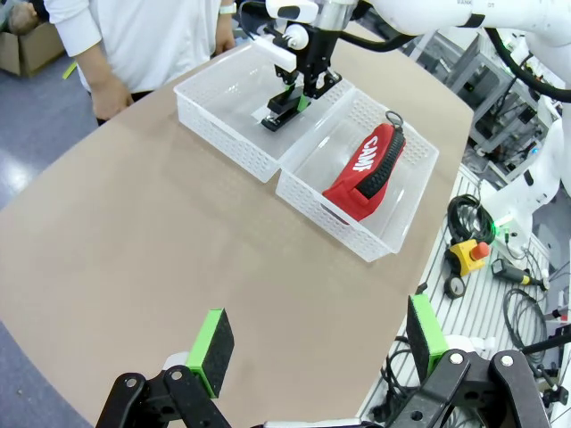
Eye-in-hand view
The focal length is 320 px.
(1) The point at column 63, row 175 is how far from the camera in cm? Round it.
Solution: 42 cm
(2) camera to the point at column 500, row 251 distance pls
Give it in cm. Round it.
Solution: 81 cm
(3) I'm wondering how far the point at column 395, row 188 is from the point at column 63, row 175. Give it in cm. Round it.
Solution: 60 cm
